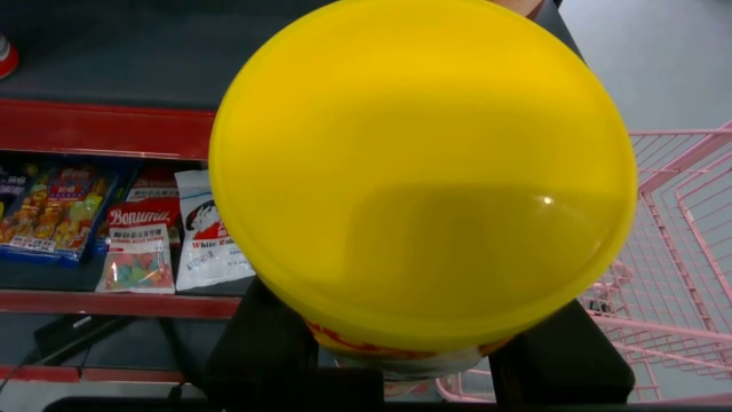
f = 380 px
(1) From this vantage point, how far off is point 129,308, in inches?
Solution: I'd estimate 26 in.
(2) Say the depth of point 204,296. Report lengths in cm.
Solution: Around 64 cm.
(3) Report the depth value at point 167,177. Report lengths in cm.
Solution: Maybe 73 cm.
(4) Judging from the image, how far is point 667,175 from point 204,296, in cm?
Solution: Roughly 88 cm in a straight line.
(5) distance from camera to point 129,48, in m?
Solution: Approximately 0.34 m.
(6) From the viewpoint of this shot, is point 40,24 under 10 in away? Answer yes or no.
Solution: no
